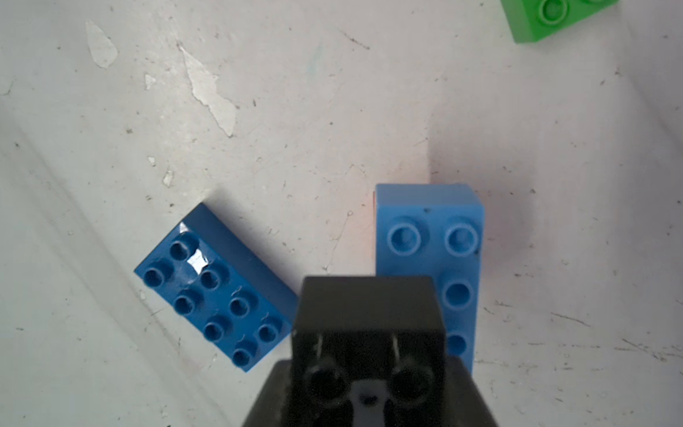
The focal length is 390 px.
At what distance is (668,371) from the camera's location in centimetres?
19.6

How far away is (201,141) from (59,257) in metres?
0.088

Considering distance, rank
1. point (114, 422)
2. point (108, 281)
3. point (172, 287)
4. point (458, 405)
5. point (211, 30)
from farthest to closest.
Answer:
point (114, 422)
point (108, 281)
point (172, 287)
point (211, 30)
point (458, 405)

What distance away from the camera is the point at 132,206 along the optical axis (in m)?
0.184

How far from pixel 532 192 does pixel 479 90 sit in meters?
0.049

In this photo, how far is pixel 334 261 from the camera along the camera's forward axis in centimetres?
18.7

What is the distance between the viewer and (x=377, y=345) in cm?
8.1

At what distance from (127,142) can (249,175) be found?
0.054 meters

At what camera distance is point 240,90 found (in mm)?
162

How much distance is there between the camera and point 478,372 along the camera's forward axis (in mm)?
203

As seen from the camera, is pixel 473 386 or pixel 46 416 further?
pixel 46 416

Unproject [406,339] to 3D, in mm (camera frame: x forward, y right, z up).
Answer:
(81, 13, -22)

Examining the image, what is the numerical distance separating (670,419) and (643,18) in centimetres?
18.6

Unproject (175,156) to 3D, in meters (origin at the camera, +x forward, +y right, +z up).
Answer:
(0.174, -0.072, 0.024)

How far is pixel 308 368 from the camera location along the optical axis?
0.080 m

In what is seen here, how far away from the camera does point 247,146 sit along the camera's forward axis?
0.170 metres

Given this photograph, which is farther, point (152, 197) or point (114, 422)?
point (114, 422)

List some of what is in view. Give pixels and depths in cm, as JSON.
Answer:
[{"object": "black brick", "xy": [368, 318], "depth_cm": 8.4}]
